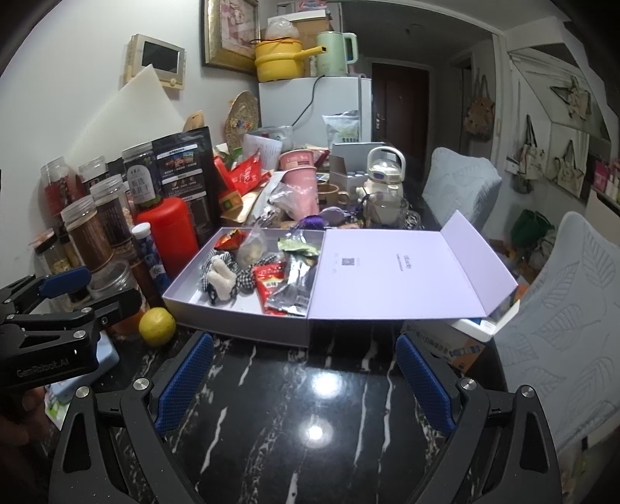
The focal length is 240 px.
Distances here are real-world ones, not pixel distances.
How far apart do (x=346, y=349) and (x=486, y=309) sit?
0.192 meters

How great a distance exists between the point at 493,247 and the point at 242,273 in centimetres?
216.4

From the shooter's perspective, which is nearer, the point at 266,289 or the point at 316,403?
the point at 316,403

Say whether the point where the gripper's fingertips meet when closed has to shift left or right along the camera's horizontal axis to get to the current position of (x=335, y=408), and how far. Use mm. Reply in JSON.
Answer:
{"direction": "right", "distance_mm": 33}

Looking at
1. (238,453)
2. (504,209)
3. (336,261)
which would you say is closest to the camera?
(238,453)

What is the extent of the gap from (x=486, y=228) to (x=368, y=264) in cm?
196.3

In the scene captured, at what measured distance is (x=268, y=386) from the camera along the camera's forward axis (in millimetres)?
260

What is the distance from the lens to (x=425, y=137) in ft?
9.986

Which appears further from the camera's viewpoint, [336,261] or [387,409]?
[336,261]

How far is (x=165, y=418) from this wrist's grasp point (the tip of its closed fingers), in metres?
0.087

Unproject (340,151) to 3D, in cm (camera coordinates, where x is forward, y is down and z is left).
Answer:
(61.0, -31.4, -9.8)

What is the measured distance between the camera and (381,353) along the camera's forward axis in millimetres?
292

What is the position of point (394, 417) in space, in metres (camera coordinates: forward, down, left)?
(0.215, 0.173, -0.101)

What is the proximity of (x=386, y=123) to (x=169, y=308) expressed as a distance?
3.909m

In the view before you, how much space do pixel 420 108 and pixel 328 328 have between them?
3.922m

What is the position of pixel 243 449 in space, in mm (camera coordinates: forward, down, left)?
(192, 197, 66)

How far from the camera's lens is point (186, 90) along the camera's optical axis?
55.1 cm

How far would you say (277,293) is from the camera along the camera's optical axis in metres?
0.342

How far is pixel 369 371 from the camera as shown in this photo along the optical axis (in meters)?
0.271

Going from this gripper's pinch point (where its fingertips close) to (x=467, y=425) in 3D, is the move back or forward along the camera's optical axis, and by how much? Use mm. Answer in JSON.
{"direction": "back", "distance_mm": 81}

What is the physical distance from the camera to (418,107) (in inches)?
110.06

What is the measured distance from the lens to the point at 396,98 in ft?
9.272

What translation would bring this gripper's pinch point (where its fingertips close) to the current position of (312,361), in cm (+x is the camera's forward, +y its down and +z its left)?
(16.1, 8.8, -0.9)

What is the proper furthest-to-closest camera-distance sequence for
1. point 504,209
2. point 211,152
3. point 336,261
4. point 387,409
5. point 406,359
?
point 504,209 > point 211,152 > point 336,261 > point 387,409 > point 406,359

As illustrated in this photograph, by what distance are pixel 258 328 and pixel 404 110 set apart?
3932 mm

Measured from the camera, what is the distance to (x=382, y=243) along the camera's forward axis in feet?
1.260
